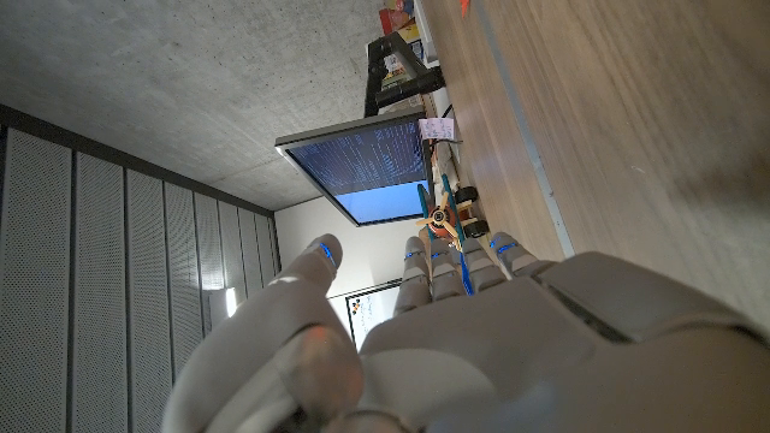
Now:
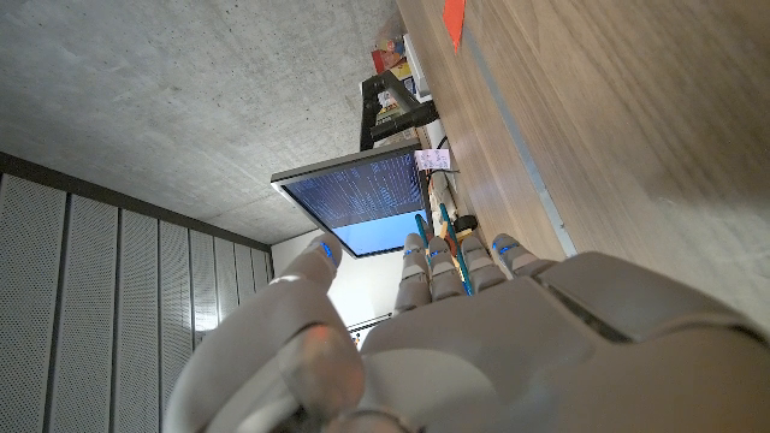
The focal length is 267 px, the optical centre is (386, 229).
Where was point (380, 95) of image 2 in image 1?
[386, 59]
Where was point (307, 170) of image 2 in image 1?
[311, 135]
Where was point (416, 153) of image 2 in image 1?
[421, 121]
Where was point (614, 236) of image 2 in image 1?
[593, 203]
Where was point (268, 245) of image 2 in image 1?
[272, 212]
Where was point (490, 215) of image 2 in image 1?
[490, 188]
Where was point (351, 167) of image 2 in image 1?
[355, 134]
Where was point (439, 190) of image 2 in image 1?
[443, 161]
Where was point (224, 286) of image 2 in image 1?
[229, 253]
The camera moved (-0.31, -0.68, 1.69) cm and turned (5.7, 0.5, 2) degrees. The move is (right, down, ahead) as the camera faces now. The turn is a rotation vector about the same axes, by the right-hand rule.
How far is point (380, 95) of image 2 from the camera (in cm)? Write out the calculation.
Match in image 1: (386, 59)
Lens distortion: small, but non-square pixels can throw off triangulation
Estimated depth ≈ 97.8 cm
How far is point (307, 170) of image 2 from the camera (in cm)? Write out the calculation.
Match in image 1: (311, 135)
Lens distortion: small
With the camera's turn undone = (311, 135) rotated by (-5.7, -0.5, -2) degrees = (308, 166)
Parallax in y = 166 - 170 = -4 px, too small to triangulate
Estimated depth ≈ 63.1 cm
